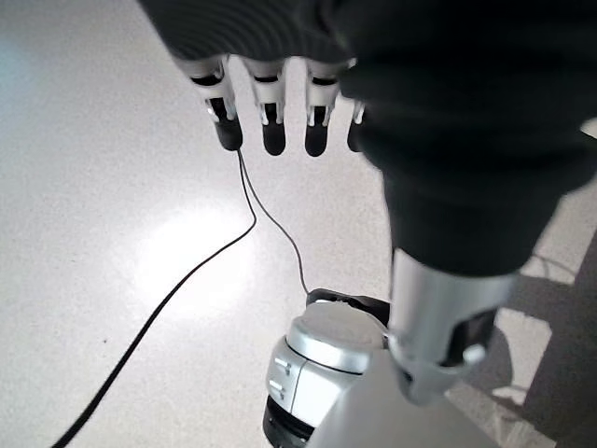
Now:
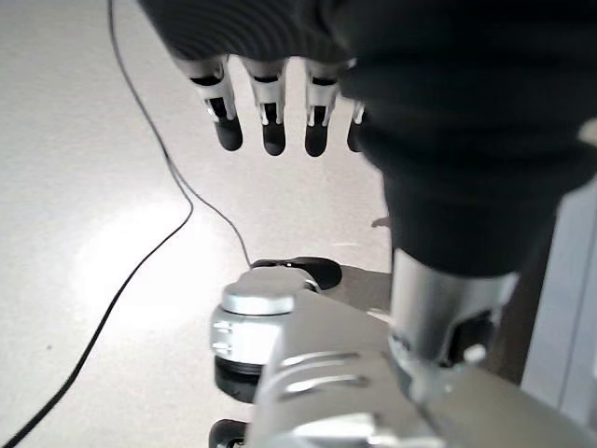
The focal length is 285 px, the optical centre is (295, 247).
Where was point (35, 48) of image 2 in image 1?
[141, 56]
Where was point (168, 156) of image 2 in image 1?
[243, 169]
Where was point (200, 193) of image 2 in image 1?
[268, 210]
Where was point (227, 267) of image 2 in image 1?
[284, 292]
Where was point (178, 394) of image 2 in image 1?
[216, 418]
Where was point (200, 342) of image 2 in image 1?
[246, 367]
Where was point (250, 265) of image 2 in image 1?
[308, 294]
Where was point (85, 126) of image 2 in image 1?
[173, 133]
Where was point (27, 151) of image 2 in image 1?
[118, 151]
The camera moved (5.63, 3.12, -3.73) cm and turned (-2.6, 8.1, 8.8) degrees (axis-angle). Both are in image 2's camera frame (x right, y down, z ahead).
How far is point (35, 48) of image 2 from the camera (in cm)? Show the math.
Same point in image 1: (141, 56)
Lens distortion: small
Corrected for the turn = (141, 56) rotated by (2.6, -8.1, -8.8) degrees = (44, 48)
Disparity in x = 44 - 35 = 9 px, too small to triangulate
Estimated depth: about 72.7 cm
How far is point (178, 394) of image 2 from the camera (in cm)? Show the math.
Same point in image 1: (216, 418)
Lens distortion: small
Corrected for the turn = (216, 418) rotated by (2.6, -8.1, -8.8) degrees = (201, 421)
Disparity in y = 421 - 394 = 27 px
Pixels from centre = 421 - 247 = 174 px
Depth = (focal length * move down - pixels from centre * move ahead) / disparity = (285 * 3.12 - 174 * (-3.73)) / 27 = (889.2 - (-649.02)) / 27 = 1538.22 / 27 = 57.0 cm
